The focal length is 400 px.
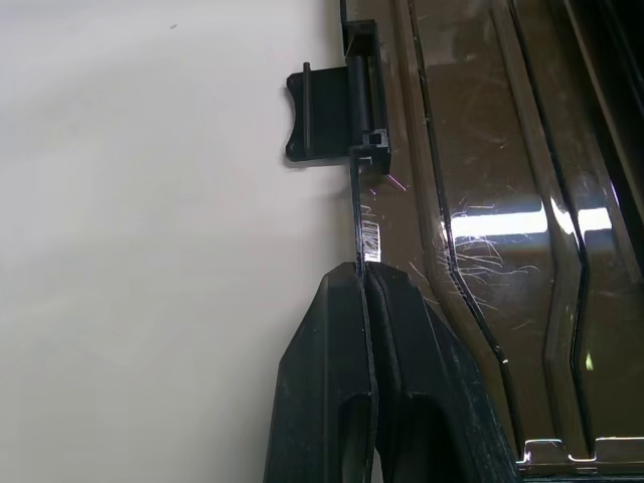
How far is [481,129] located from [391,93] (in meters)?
0.030

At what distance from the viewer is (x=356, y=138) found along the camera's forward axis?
0.117 metres

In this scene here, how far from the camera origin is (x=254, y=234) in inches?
4.58

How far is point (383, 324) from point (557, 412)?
0.052 meters

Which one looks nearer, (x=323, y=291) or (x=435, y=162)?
(x=323, y=291)

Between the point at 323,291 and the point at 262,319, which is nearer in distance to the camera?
the point at 323,291

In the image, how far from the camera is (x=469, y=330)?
9.8cm

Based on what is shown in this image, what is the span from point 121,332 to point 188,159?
57mm

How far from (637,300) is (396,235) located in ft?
0.199

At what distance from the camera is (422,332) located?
0.224 ft

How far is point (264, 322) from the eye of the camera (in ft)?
0.348

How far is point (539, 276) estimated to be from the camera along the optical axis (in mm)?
101

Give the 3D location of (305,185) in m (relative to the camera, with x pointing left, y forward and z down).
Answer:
(0.005, 0.122, -0.018)

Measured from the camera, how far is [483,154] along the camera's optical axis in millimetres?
116

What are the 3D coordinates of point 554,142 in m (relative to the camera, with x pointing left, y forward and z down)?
(-0.068, 0.115, -0.030)

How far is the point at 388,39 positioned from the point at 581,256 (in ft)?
0.293

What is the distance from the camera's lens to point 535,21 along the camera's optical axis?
129 millimetres

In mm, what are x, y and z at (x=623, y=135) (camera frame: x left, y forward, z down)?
(-86, 111, -31)

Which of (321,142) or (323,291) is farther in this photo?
(321,142)

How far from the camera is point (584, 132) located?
11.6cm

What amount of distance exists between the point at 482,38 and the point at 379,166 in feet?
0.198
